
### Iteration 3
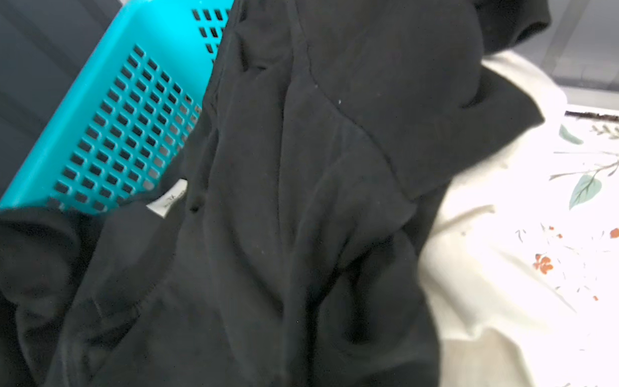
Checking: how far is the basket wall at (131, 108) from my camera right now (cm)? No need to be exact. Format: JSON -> {"result_cm": 28}
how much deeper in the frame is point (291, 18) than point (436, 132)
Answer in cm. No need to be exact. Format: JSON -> {"result_cm": 6}
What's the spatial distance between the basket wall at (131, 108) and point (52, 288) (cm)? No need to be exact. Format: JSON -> {"result_cm": 14}
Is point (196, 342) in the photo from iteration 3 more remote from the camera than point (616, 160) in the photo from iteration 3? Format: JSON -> {"result": false}

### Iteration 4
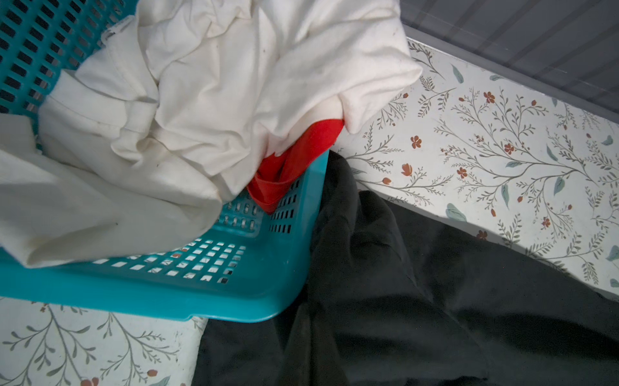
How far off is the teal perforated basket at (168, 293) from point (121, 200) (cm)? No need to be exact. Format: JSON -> {"result_cm": 11}
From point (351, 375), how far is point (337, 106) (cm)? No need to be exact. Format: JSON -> {"result_cm": 17}

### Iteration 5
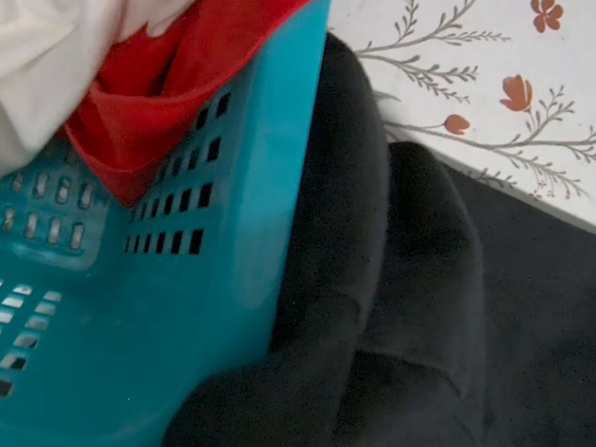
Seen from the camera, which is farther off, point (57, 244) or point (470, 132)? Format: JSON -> {"result": "point (470, 132)"}

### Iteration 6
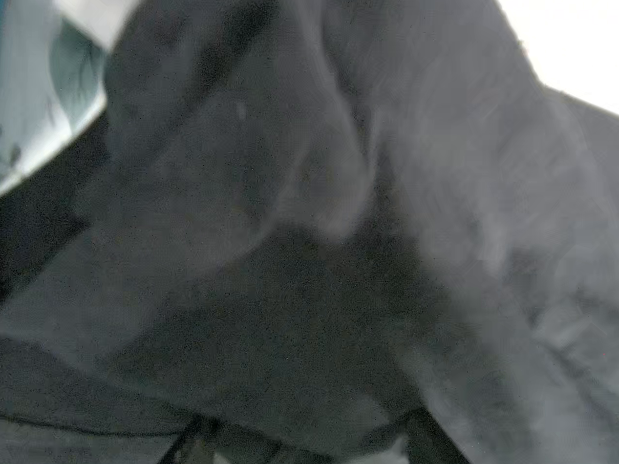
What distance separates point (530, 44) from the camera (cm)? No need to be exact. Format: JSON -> {"result_cm": 13}

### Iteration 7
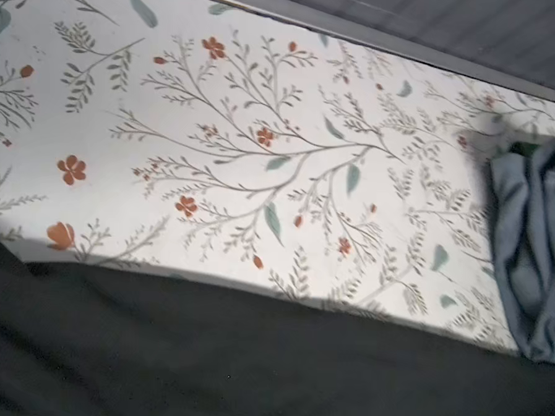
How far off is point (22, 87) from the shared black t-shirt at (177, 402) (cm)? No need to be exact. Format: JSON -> {"result_cm": 20}
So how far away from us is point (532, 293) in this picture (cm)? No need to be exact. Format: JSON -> {"result_cm": 43}

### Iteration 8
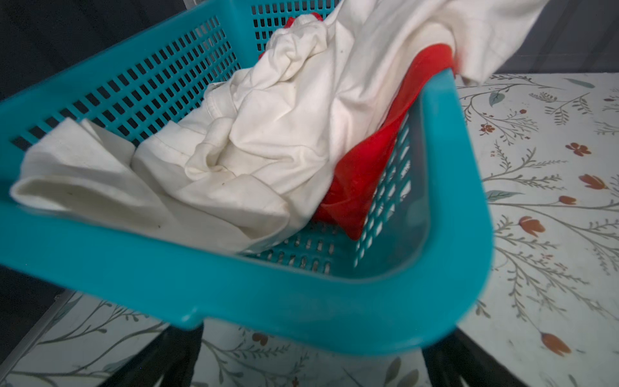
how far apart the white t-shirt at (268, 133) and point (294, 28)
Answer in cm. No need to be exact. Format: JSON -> {"result_cm": 11}
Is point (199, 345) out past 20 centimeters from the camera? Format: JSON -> {"result": false}
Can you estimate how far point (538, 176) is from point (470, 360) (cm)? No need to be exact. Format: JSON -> {"result_cm": 20}
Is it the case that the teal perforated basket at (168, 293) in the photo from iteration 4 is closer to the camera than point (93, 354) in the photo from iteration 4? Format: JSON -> {"result": true}
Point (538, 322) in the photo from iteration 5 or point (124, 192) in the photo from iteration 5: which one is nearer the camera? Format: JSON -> {"result": "point (124, 192) in the photo from iteration 5"}
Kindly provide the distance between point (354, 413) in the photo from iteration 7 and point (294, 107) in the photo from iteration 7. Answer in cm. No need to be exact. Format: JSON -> {"result_cm": 23}
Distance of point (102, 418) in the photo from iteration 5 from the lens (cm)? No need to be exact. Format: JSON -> {"result_cm": 10}
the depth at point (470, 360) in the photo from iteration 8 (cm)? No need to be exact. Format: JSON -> {"result_cm": 6}
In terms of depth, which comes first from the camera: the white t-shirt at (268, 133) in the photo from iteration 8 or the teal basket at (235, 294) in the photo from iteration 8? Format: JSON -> {"result": "teal basket"}
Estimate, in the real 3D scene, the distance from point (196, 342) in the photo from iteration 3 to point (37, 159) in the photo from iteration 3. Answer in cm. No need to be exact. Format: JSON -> {"result_cm": 16}
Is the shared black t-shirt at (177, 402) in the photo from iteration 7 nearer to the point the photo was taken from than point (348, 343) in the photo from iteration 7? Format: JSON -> {"result": true}
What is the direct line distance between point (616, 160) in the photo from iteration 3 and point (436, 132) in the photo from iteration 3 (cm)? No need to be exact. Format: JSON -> {"result_cm": 22}
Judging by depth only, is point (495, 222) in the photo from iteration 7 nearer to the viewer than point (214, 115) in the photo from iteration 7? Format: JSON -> {"result": false}
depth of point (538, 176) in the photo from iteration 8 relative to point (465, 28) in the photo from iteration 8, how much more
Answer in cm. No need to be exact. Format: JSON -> {"result_cm": 8}
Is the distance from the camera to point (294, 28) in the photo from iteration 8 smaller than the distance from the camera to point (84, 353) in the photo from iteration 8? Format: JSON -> {"result": false}
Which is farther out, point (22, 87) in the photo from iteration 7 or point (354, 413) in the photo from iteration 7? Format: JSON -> {"result": "point (354, 413) in the photo from iteration 7"}
